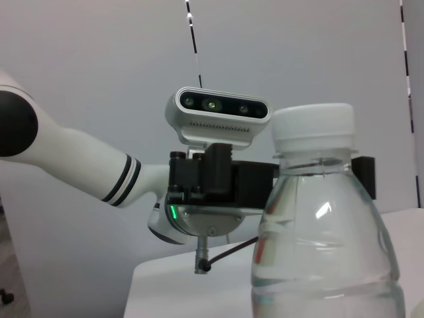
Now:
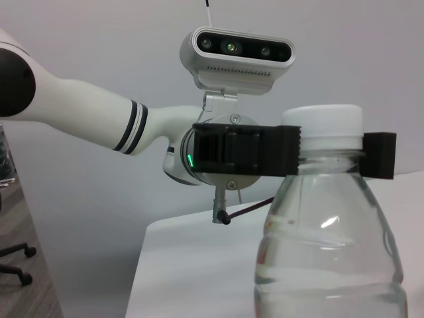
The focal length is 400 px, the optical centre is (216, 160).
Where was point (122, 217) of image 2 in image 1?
[109, 259]
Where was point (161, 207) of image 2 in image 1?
[149, 248]
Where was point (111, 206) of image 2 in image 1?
[98, 247]
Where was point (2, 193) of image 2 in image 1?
out of view
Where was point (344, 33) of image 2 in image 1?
[324, 81]
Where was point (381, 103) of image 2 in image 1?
[360, 146]
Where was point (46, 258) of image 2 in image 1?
[30, 302]
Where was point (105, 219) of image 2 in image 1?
[92, 261]
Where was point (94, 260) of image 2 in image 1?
[79, 304]
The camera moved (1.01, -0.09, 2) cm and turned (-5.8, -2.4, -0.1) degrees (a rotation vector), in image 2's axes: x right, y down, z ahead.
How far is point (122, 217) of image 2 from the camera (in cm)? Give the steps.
Same point in image 1: (109, 259)
Lens distortion: small
Without the rotation = (109, 259) rotated by (5.8, 2.4, 0.1) degrees = (129, 216)
Disparity in x = 129 - 122 = 7 px, too small to triangulate
Depth by eye ≈ 79.5 cm
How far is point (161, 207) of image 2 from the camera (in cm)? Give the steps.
Same point in image 1: (149, 248)
Lens distortion: small
Without the rotation = (149, 248) rotated by (5.8, 2.4, 0.1) degrees = (167, 206)
Disparity in x = 167 - 161 = 6 px, too small to triangulate
Depth by eye ≈ 79.7 cm
